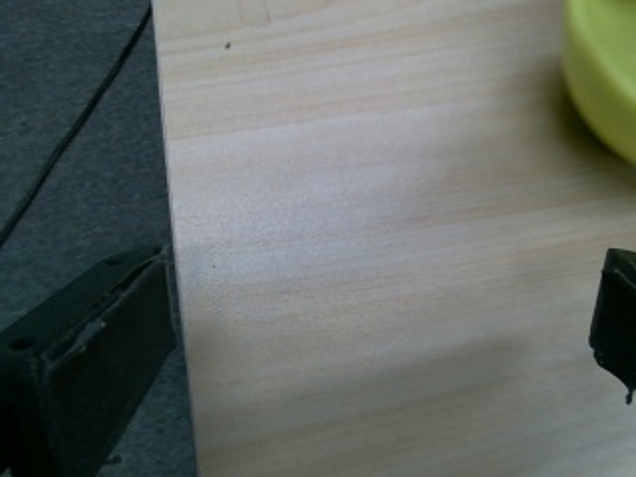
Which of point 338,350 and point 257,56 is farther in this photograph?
point 257,56

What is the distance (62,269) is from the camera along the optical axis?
75.8cm

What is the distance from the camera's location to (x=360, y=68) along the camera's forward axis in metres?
0.139

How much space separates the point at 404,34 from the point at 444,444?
0.127 m

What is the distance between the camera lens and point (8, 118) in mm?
853

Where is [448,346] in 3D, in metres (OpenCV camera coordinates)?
(0.034, 0.028, 0.110)

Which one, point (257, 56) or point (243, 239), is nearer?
point (243, 239)

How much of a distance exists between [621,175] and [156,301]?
0.137 m

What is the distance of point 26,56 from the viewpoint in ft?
2.967

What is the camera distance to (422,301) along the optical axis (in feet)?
0.373

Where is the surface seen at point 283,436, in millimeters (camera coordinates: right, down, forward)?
(-8, 47, 101)

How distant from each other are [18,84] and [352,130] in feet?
3.281

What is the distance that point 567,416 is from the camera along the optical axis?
0.104 m

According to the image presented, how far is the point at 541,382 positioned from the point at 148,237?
76.7 cm

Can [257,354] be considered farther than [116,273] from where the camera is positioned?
Yes

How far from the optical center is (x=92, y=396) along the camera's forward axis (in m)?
0.066

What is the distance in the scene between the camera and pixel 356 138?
0.130m
